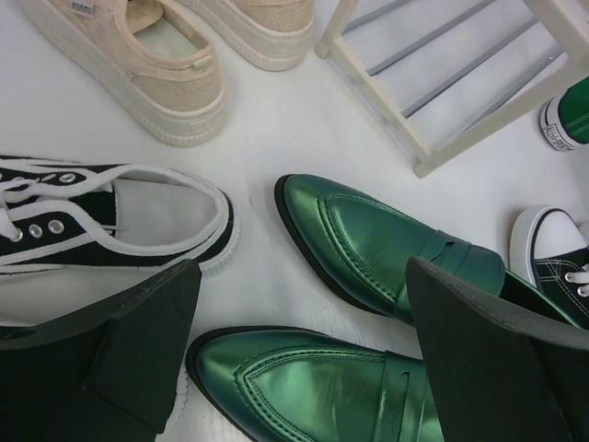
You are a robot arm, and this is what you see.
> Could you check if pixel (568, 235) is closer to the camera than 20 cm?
Nope.
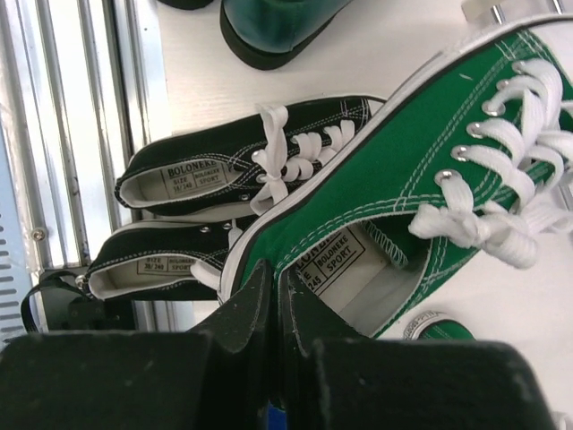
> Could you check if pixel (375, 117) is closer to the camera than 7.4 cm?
Nope.
